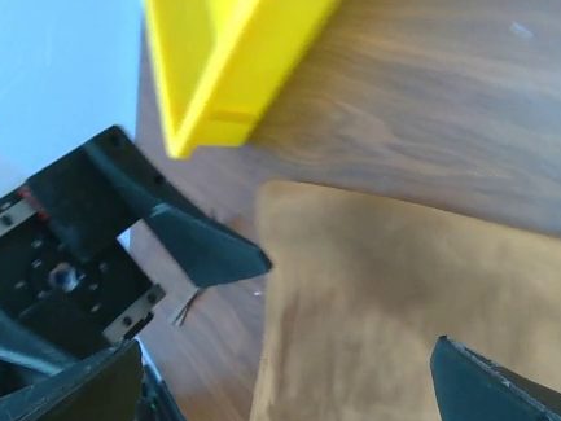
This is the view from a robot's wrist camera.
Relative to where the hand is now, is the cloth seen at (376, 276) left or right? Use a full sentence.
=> The cloth seen at (376, 276) lies to the gripper's right.
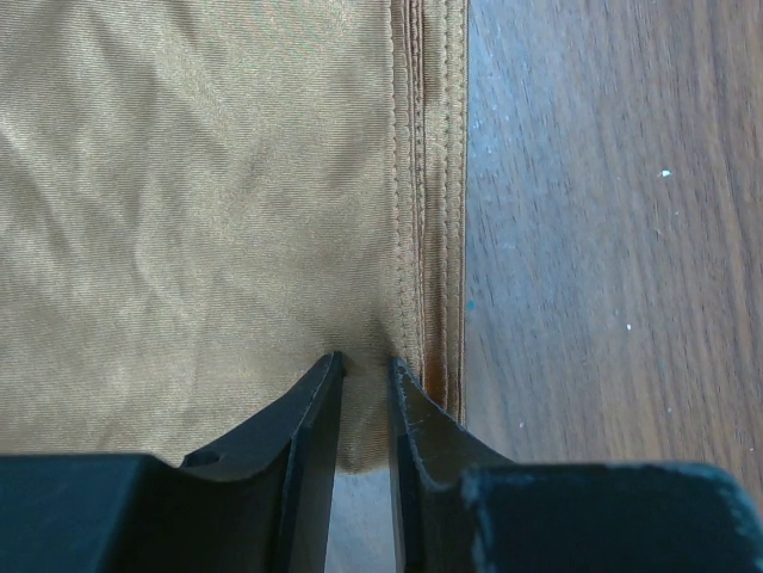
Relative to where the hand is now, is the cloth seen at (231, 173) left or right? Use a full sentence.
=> The cloth seen at (231, 173) lies to the gripper's left.
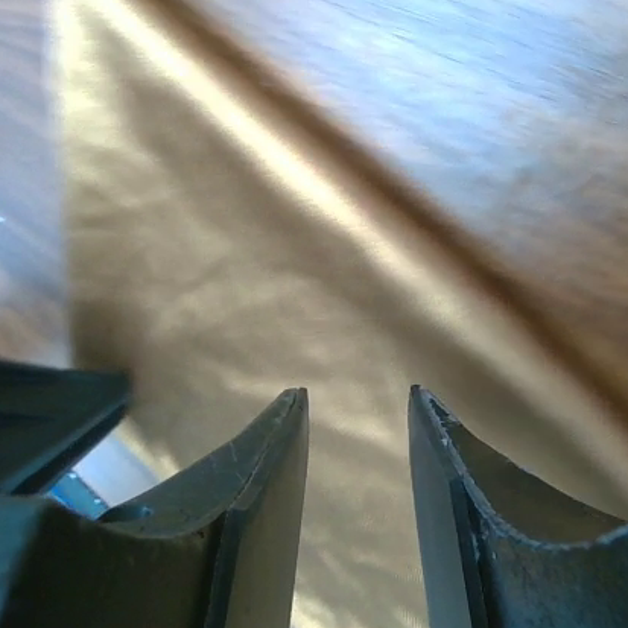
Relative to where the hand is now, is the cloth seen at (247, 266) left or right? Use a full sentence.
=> The cloth seen at (247, 266) lies to the gripper's left.
